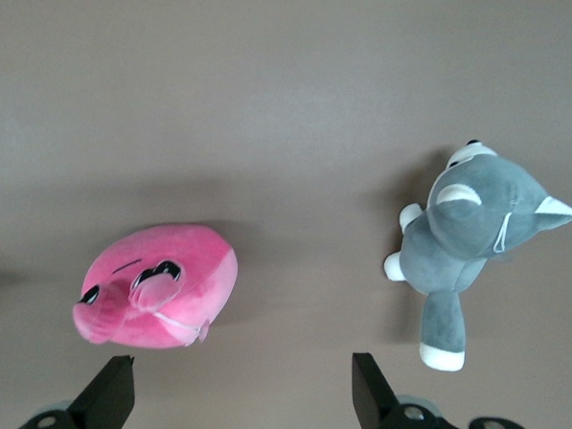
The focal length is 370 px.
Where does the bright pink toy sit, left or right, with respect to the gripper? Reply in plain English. Should be left.
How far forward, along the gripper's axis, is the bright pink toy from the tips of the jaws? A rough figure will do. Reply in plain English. Roughly 17 centimetres ahead of the tips.
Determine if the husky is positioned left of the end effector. No
